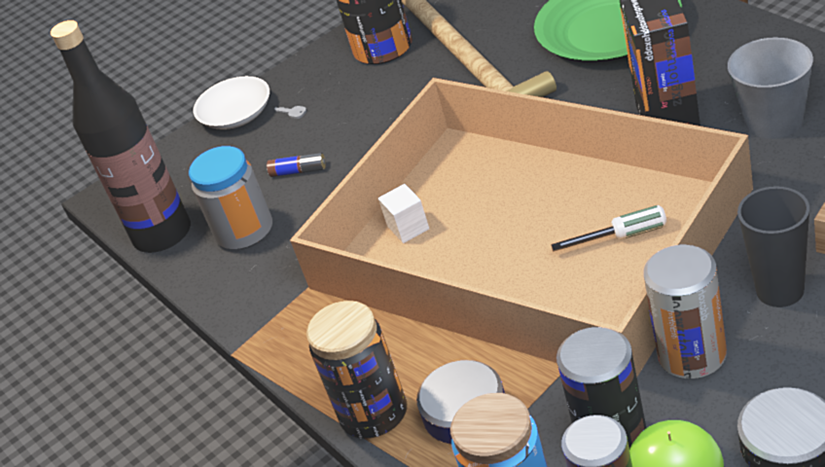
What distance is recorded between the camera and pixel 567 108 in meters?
1.55

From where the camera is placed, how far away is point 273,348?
1.47m

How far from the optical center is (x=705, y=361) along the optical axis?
128.8 cm

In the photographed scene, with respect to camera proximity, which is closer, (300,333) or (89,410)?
(300,333)

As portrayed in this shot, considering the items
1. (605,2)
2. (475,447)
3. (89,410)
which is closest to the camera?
(475,447)

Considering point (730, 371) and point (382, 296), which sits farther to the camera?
point (382, 296)

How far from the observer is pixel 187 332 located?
8.846 ft

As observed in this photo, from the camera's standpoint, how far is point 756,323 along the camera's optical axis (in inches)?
52.76

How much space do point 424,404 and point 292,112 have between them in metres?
0.60

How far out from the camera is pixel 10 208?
3158mm

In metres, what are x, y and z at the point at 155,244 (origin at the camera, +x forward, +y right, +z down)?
(1.640, -0.309, 0.013)

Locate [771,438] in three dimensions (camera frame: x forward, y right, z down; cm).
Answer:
(119.2, 31.4, 17.9)

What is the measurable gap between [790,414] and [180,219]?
775 mm

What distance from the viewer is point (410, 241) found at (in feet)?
5.07

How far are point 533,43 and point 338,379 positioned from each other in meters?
0.67

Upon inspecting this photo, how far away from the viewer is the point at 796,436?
3.895 ft

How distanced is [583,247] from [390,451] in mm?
319
